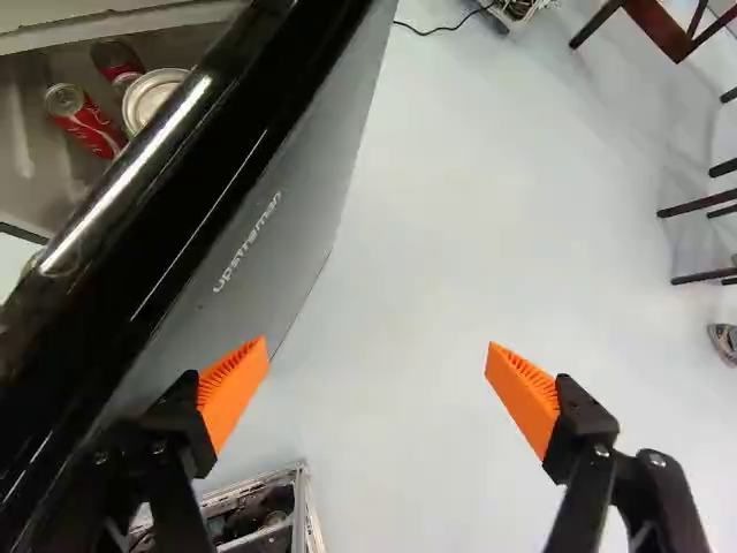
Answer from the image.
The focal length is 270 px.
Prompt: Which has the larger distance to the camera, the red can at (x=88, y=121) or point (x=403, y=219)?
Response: point (x=403, y=219)

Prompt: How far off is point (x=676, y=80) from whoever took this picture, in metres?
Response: 1.573 m

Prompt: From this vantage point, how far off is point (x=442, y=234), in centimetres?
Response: 103.9 cm

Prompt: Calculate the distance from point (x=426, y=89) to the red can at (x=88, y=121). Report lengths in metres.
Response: 1.129 m

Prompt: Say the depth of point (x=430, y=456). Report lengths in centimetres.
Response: 88.5 cm

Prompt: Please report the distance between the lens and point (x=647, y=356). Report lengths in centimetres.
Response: 121.0 cm

